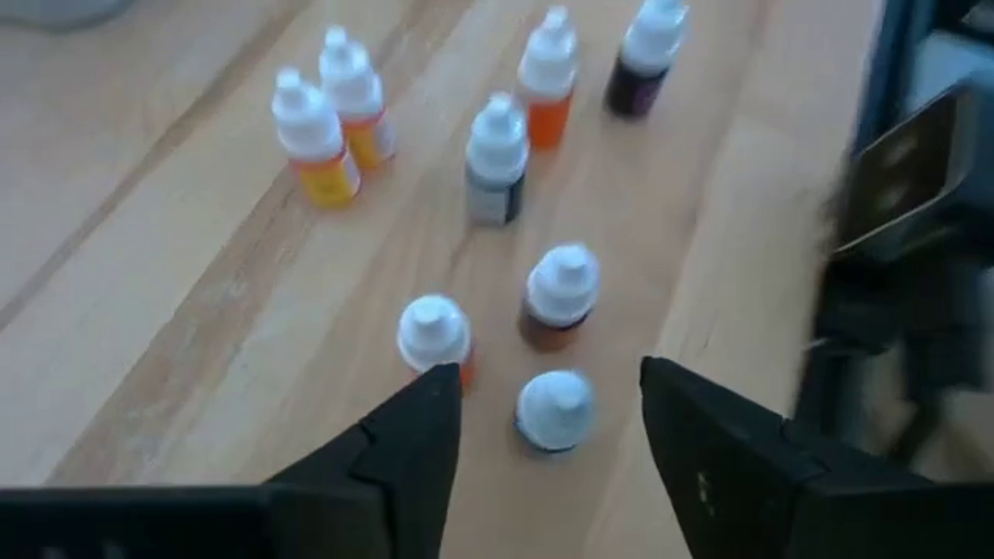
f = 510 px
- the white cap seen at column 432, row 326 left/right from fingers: 2.5 centimetres to the left.
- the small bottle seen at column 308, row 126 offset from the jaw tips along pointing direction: 5.1 centimetres.
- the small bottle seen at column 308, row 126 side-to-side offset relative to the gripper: 6.4 centimetres to the left.
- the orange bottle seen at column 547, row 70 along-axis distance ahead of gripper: 7.1 centimetres.
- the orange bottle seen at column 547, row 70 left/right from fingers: 0.4 centimetres to the right.
